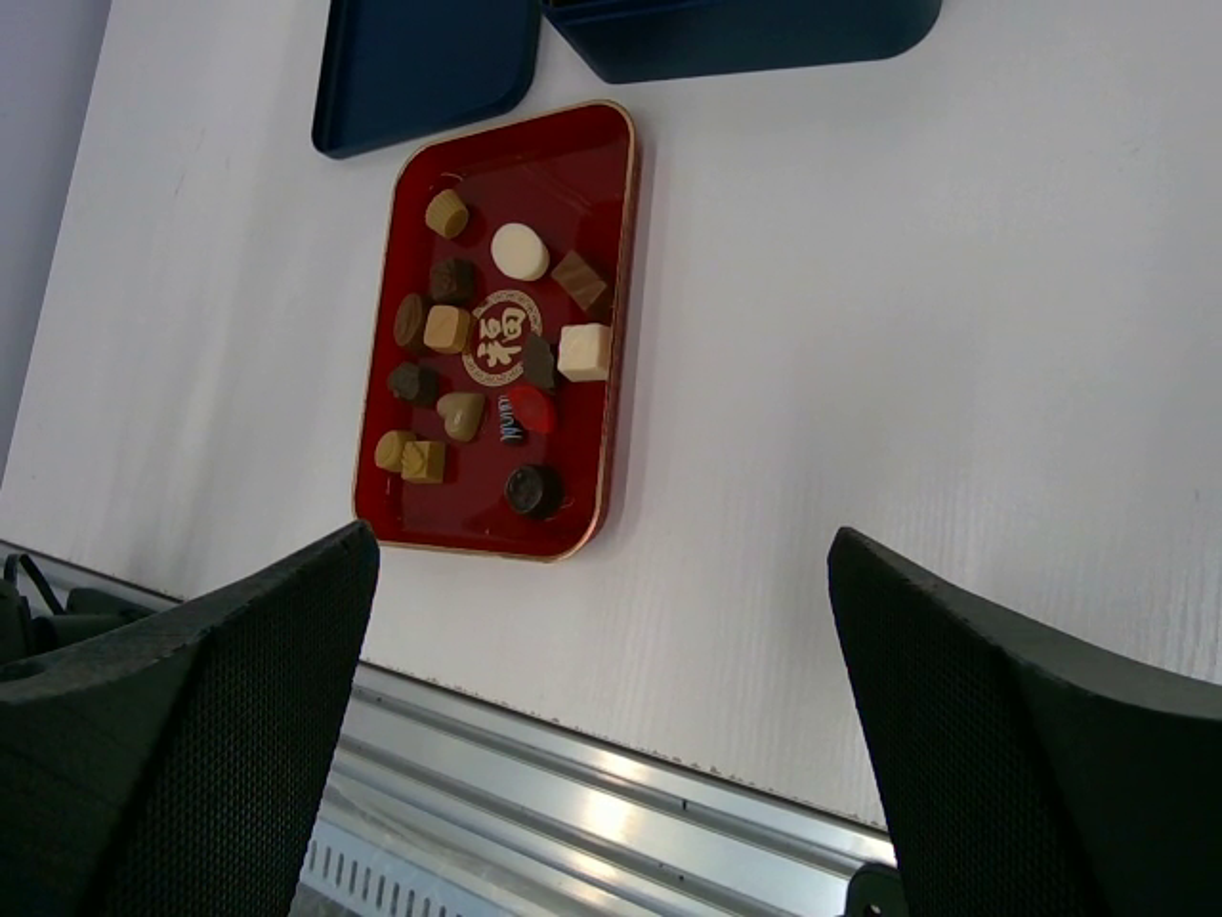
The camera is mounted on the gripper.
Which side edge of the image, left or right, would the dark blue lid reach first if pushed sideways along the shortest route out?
left
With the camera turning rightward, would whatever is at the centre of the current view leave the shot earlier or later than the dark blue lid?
later
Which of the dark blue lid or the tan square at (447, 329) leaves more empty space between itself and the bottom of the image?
the dark blue lid
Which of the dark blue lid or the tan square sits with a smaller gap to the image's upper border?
the dark blue lid
